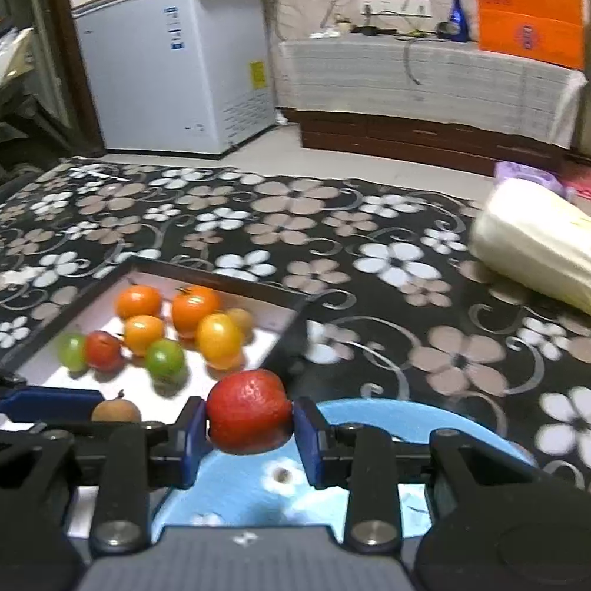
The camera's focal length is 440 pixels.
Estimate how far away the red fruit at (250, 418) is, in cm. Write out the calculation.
True size ≈ 2.8 cm
Edges: (246, 370), (253, 453)
Size in the image = √((253 - 246)² + (453 - 370)²) = 83 px
Depth = focal length × true size / size in the image = 440 × 2.8 / 83 = 14.8 cm
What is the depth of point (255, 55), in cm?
193.2
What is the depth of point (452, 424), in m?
0.212
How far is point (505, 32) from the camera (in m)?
1.138
